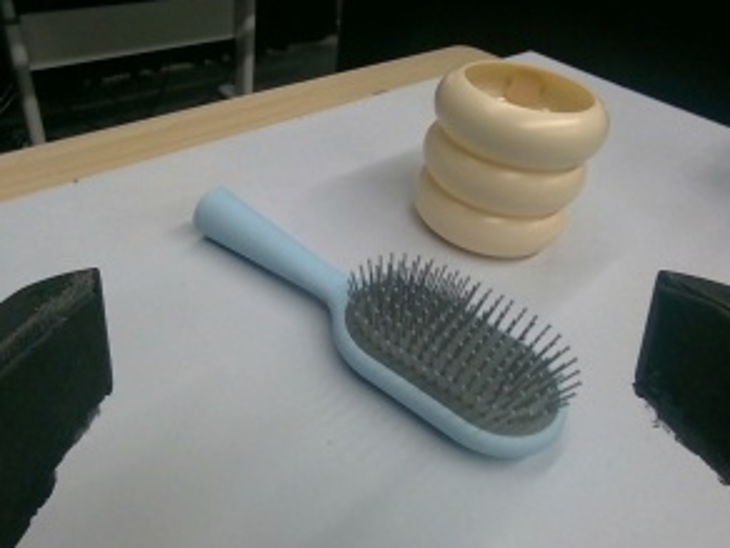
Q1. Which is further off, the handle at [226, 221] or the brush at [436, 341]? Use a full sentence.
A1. In this photo, of the handle at [226, 221] and the brush at [436, 341], the more distant one is the handle.

